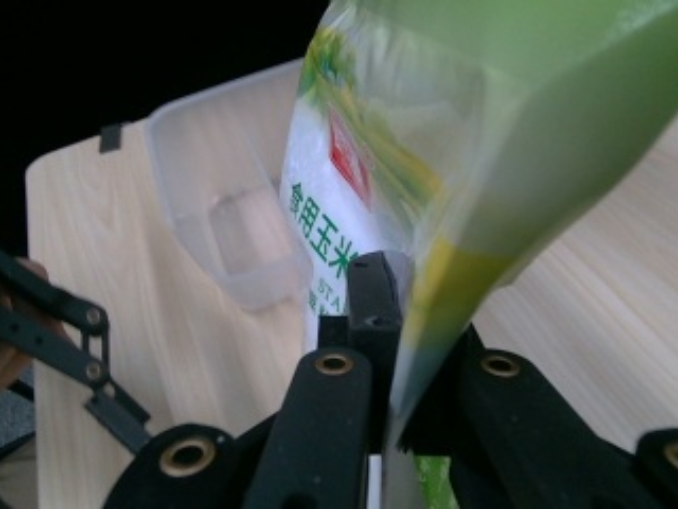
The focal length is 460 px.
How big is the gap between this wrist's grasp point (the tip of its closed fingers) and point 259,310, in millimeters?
225

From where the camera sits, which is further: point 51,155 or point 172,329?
point 51,155

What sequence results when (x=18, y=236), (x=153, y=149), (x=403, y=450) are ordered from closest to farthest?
(x=403, y=450)
(x=153, y=149)
(x=18, y=236)

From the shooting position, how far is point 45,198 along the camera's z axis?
17.00 inches

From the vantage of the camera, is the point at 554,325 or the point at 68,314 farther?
the point at 554,325

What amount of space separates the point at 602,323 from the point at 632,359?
0.027 metres

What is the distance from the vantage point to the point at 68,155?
0.472m

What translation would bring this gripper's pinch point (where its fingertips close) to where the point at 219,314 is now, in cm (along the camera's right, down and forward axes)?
(-9.5, 3.4, 21.5)

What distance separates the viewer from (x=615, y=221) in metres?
0.335

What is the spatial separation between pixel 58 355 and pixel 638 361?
11.92 inches

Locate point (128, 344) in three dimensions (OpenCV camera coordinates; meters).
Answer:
(-0.147, 0.063, 0.320)

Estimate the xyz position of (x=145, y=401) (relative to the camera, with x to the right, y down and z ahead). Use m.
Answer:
(-0.123, 0.094, 0.291)

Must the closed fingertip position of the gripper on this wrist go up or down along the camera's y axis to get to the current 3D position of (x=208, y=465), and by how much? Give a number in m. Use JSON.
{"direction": "down", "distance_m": 0.017}

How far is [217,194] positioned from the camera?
0.393 m

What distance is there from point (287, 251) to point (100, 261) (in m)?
0.154

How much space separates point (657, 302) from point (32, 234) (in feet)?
1.602

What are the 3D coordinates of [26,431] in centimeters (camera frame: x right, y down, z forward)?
(-66.9, 37.9, 98.0)

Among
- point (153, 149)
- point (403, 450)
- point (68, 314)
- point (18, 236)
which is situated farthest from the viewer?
point (18, 236)

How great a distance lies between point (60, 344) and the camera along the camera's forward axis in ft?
0.607

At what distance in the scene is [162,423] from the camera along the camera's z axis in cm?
28.2

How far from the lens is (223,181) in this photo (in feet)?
1.277

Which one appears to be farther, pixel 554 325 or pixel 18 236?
pixel 18 236

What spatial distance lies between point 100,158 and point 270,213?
20.7 cm

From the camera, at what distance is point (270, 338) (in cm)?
31.1

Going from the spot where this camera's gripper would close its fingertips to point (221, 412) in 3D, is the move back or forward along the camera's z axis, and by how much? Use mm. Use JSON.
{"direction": "forward", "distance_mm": 170}

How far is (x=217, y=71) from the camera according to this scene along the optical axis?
94.8 centimetres
